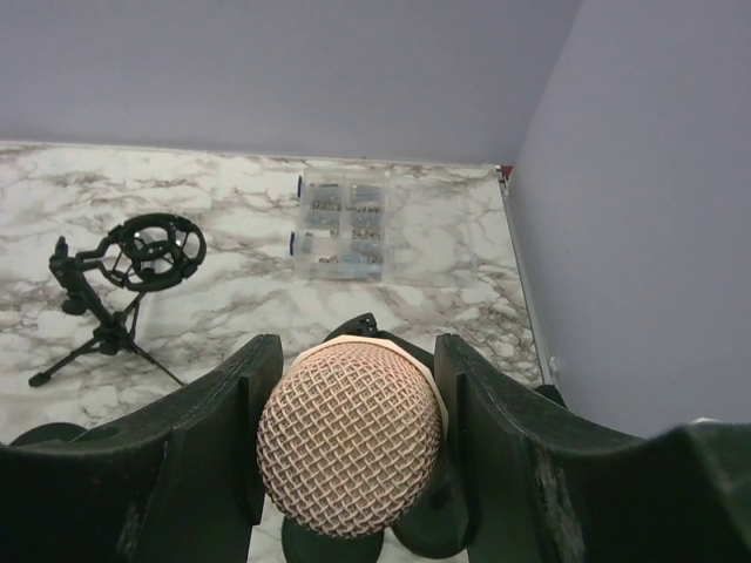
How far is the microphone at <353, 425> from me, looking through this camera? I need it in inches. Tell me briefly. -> The depth of the microphone at <353, 425> is 4.1 inches.
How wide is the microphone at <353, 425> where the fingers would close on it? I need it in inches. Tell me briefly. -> Edge to edge, the microphone at <353, 425> spans 1.6 inches.
